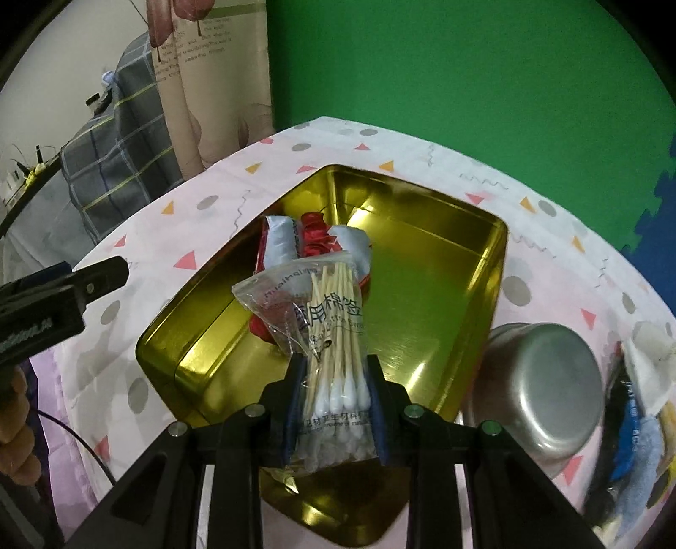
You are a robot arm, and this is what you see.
What depth would a depth sensor at the camera report for point (445, 87)? Tell me briefly.
The camera is 275 millimetres from point (445, 87).
Point (308, 130) or point (320, 310), farther from camera? Tell me briefly.
That's point (308, 130).
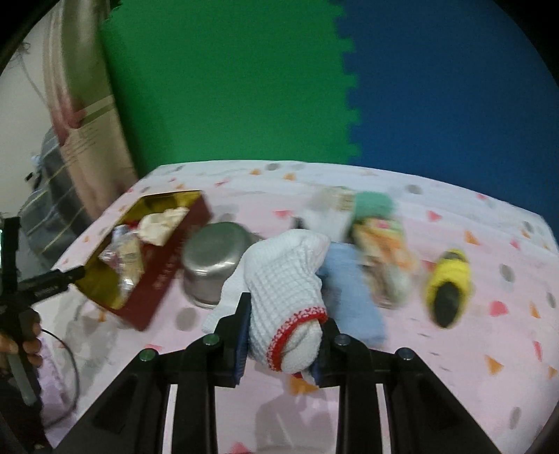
What depth would a depth sensor at the camera report for point (201, 185)? Tell me briefly.
The camera is 460 millimetres from point (201, 185).
Point (227, 350) or point (198, 184), farther from camera? Tell me briefly.
That's point (198, 184).
